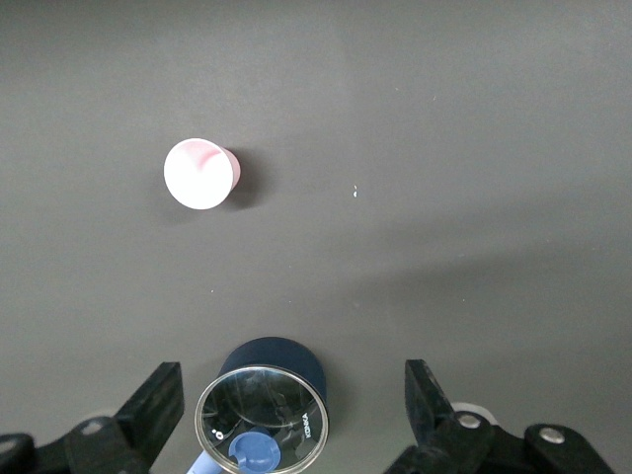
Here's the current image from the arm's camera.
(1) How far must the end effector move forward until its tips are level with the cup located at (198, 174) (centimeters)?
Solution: 32.9 centimetres ahead.
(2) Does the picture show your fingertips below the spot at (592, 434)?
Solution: No.
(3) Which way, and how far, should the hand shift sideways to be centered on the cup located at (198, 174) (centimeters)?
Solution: Should be 14.2 centimetres to the left.
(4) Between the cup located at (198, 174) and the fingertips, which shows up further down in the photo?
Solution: The fingertips are further down in the photo.
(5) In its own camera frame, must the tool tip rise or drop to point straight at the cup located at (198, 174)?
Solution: Camera frame says up.
